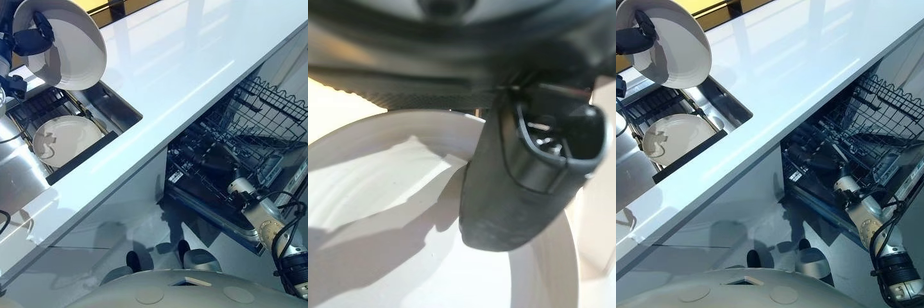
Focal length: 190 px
Operator: What's the length of the vector from the surface at (349, 223) to the surface at (388, 171), in centimeters? Format: JSON
Robot: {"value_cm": 3.3}
Operator: Is the surface at (463, 52) at a shallower depth than the surface at (478, 271)? Format: JSON
Robot: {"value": true}
Operator: Distance, the surface at (517, 287) to the surface at (569, 62), in centimeters? Format: JSON
Robot: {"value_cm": 12.0}
Operator: I want to know how far the surface at (517, 287) is from the camera. Report lengths in centimeters. Format: JSON
Robot: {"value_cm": 11.3}
Operator: Please determine how far apart the surface at (463, 52) and the surface at (478, 271) are. Report lengths in centimeters. Format: JSON
Robot: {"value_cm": 11.1}
